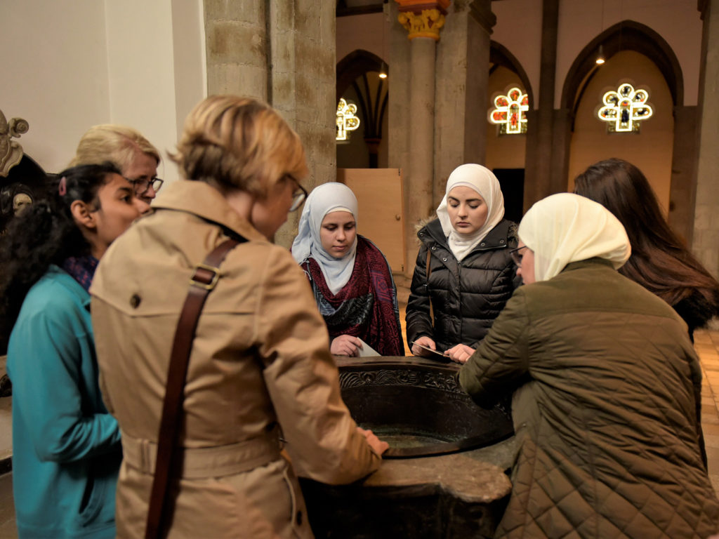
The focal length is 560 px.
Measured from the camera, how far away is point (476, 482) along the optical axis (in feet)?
4.84

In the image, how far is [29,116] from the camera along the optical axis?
330 cm

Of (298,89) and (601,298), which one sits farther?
(298,89)

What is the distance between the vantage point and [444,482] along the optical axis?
4.82 ft

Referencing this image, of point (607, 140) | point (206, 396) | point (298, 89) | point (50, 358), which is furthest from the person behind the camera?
point (607, 140)

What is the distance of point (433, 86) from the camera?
27.7 feet

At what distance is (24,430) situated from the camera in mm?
1457

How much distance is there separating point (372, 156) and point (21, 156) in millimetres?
18348

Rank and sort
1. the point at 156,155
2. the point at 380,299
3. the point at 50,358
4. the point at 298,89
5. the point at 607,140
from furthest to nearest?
1. the point at 607,140
2. the point at 298,89
3. the point at 380,299
4. the point at 156,155
5. the point at 50,358

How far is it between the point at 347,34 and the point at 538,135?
570 cm

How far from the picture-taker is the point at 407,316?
9.33 ft

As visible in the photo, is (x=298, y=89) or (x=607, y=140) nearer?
(x=298, y=89)

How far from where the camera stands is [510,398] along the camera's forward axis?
84.1 inches

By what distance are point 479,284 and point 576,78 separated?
13854 mm

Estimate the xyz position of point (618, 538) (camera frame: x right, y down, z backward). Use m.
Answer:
(0.63, 0.65, -1.35)

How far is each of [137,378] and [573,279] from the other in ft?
3.54

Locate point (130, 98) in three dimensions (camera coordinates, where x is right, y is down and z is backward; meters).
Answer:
(-1.47, -1.10, -3.58)

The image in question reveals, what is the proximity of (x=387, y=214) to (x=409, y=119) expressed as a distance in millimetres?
4800

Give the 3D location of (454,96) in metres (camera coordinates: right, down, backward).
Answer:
(1.41, -2.57, -8.28)

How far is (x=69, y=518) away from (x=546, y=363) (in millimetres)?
1280

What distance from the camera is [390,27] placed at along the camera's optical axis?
8898 mm

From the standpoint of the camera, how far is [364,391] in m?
2.39

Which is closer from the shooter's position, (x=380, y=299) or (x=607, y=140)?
(x=380, y=299)
